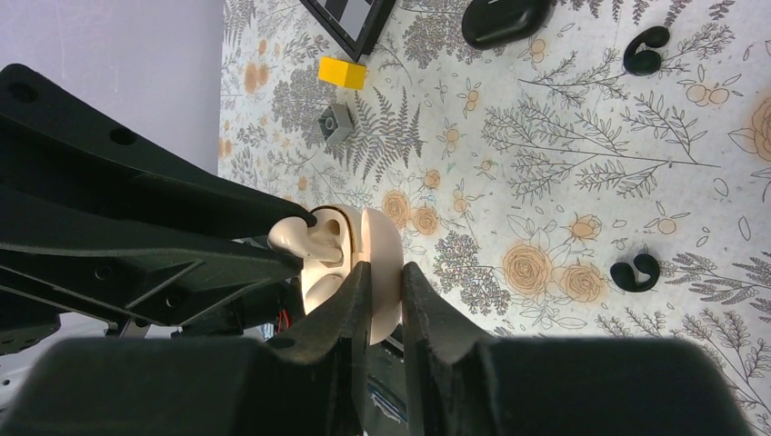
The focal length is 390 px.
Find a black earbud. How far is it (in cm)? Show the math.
Location: (641, 63)
Edge pixels: (637, 74), (653, 27)
Size in the image = √((653 − 637)² + (74 − 27)²) = 50 px
Real size ≈ 2.7 cm
Distance = focal length × real size ÷ size in the image = 390 × 2.7 ÷ 50 = 21.1 cm
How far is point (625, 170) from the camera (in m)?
0.248
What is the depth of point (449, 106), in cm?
34.1
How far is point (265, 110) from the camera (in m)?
0.577
